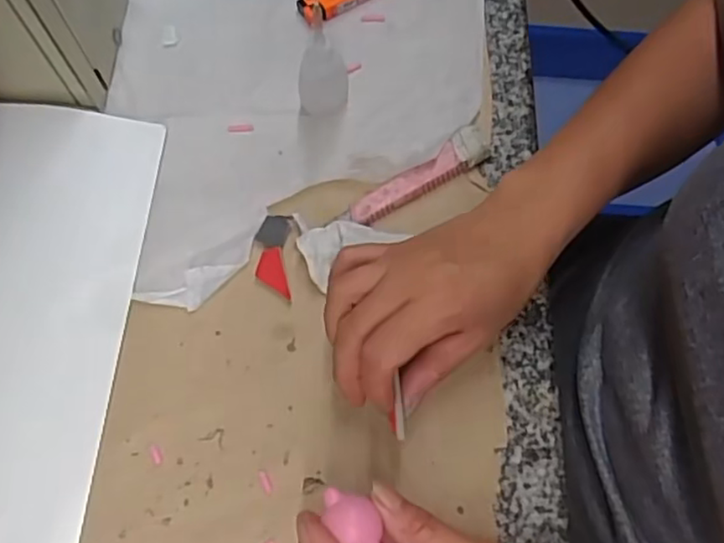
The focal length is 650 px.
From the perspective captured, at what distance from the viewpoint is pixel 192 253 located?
16.42 inches

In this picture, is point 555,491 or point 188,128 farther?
point 188,128

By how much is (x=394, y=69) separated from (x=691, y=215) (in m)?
0.256

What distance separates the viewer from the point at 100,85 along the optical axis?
453 mm

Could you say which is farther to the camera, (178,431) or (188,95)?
(188,95)

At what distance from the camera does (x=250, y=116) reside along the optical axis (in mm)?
459

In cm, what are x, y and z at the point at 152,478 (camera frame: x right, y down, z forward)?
(-11.5, 11.3, 37.2)

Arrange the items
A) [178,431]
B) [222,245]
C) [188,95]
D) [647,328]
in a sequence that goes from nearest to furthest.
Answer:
[647,328] < [178,431] < [222,245] < [188,95]

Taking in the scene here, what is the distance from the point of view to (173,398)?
387 mm

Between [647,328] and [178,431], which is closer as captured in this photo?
[647,328]

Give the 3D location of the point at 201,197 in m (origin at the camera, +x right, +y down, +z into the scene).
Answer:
(-0.106, -0.050, 0.436)

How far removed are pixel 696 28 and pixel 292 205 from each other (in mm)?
272

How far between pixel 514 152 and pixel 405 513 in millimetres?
252

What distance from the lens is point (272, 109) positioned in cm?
46.0

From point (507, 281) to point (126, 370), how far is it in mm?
225

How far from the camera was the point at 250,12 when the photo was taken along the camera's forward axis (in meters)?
0.499

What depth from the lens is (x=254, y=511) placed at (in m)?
0.364

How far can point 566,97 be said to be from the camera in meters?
1.315

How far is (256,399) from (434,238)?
0.458 feet

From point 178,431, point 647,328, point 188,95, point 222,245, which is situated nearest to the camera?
point 647,328

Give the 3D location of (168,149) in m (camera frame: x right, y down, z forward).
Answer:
(-0.132, -0.083, 0.447)

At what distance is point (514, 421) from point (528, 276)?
0.090 metres

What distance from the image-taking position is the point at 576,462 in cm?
38.6
